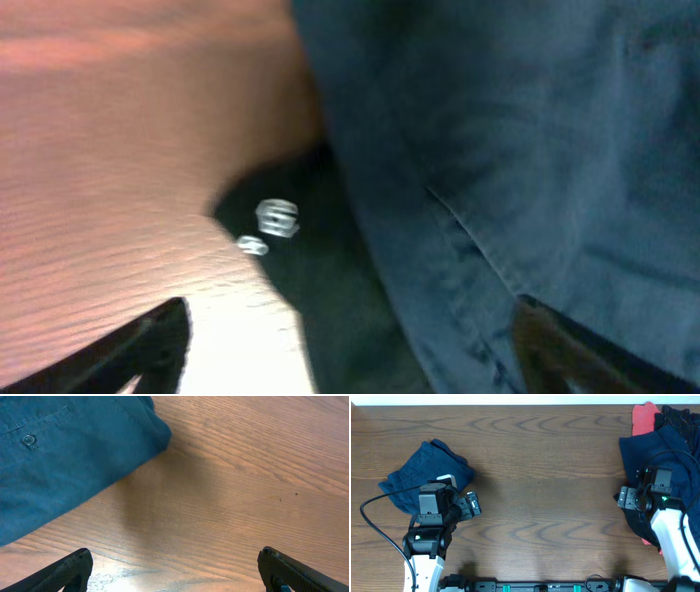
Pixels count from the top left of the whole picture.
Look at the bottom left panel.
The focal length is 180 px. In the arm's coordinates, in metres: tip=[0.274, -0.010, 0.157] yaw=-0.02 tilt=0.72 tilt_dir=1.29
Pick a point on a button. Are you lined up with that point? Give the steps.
Button: at (28, 440)
Where the gripper would land if lowered vertically: (149, 543)
Gap right in the picture ≈ -0.160 m
Gap up in the picture ≈ 0.127 m
Picture right, in the arm's axes = (cos(yaw), sin(yaw)) = (cos(-0.02), sin(-0.02)) = (1.000, -0.020)
Picture up, in the arm's axes = (-sin(yaw), cos(yaw)) = (0.020, 1.000)
Move = gap right × picture right + gap up × picture up = -0.160 × (1.000, -0.020) + 0.127 × (0.020, 1.000) = (-0.157, 0.130) m
New position = tip + move = (0.274, -0.010) + (-0.157, 0.130) = (0.117, 0.120) m
Distance to move = √((-0.157)² + 0.130²) = 0.204 m
Lined up (within 0.02 m)? 0.204 ≥ 0.02, so no
